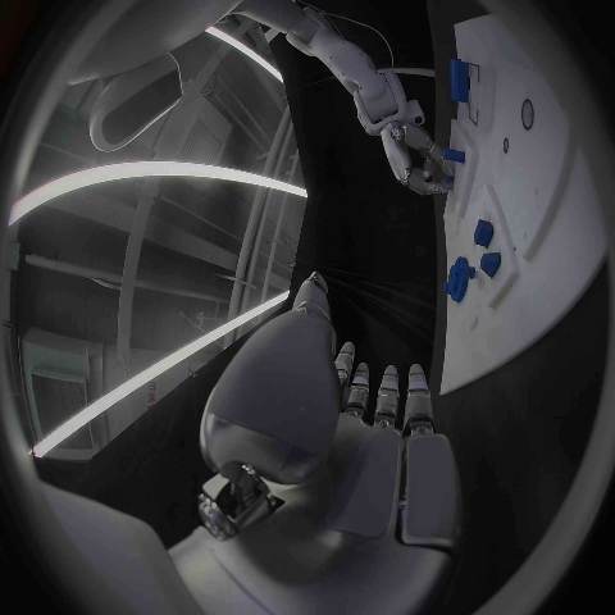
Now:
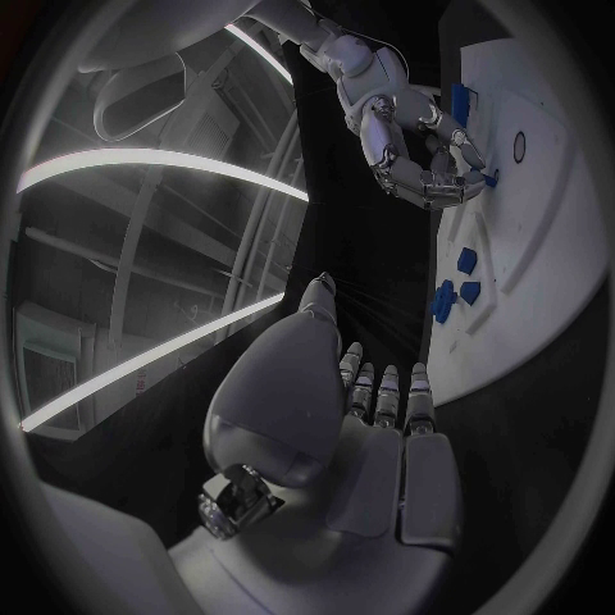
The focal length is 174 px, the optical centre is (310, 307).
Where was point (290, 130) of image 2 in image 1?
[283, 127]
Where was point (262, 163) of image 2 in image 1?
[257, 164]
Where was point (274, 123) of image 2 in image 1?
[267, 123]
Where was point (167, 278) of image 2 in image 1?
[171, 289]
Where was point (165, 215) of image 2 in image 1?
[165, 226]
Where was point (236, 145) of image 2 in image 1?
[230, 149]
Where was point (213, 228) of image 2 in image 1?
[213, 234]
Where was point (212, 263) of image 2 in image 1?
[214, 269]
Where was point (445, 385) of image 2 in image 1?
[467, 364]
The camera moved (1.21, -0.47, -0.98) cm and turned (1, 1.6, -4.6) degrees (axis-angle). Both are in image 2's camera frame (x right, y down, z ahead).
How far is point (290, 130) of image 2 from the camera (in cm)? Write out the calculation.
In image 1: (283, 127)
Lens distortion: too large to triangulate
Depth by eye ≈ 230.6 cm
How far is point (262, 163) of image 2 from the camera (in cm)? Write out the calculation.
In image 1: (257, 164)
Lens distortion: too large to triangulate
Depth by eye ≈ 245.3 cm
